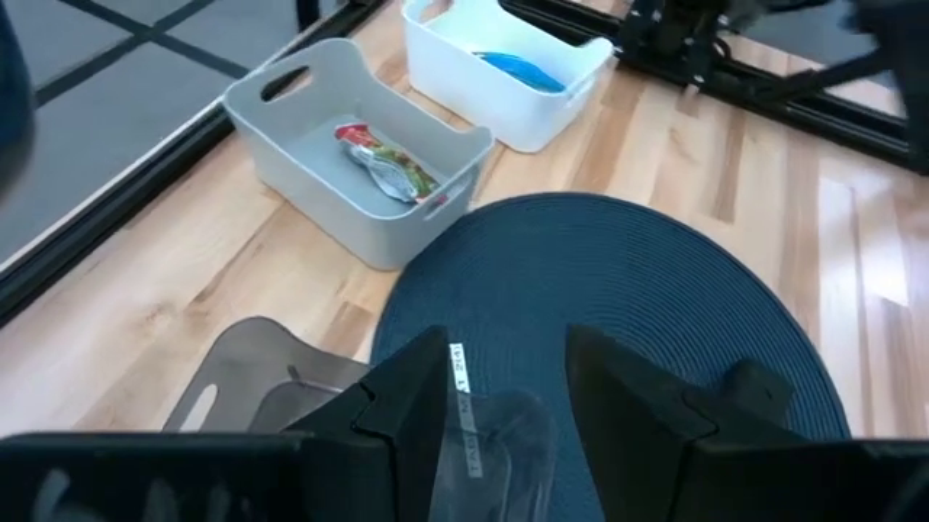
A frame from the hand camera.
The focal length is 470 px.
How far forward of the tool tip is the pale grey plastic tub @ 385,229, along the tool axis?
225mm or so.
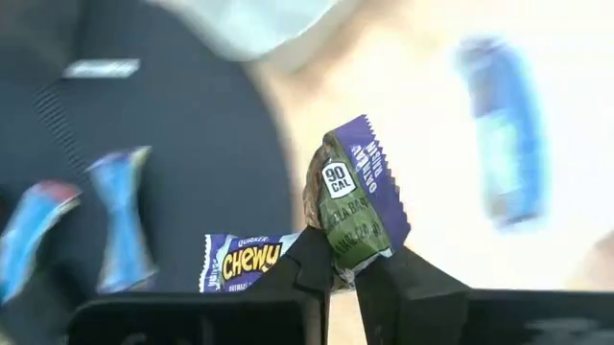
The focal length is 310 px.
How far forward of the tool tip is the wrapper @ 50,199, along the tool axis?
157mm or so.
